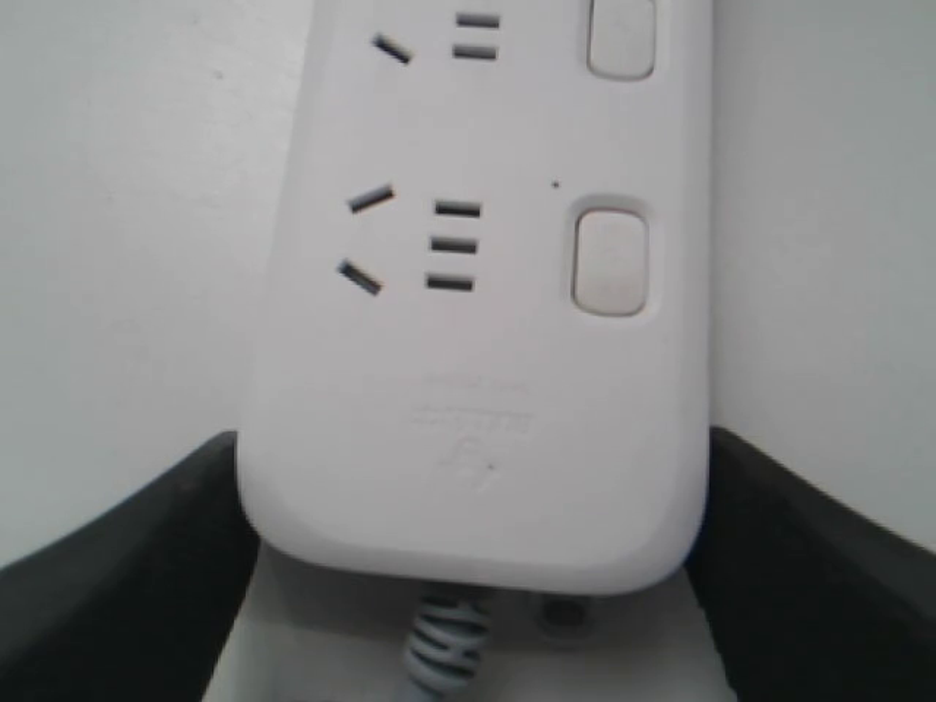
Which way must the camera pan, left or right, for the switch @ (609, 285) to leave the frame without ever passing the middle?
left

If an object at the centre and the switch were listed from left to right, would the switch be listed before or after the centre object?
after

